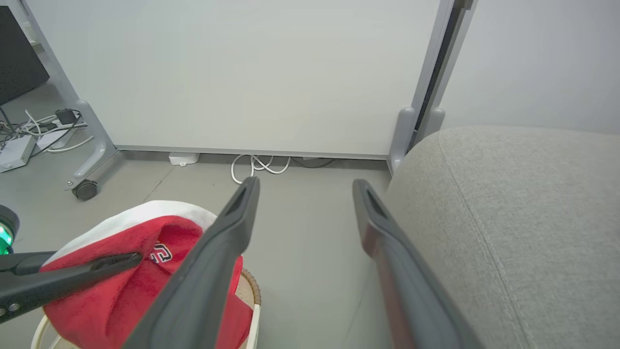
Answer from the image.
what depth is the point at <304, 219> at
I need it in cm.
65.6
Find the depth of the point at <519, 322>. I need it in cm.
16.3
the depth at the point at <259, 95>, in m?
0.642
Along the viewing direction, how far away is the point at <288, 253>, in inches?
22.9
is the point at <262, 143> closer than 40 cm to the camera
no
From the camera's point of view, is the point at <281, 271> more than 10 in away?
yes
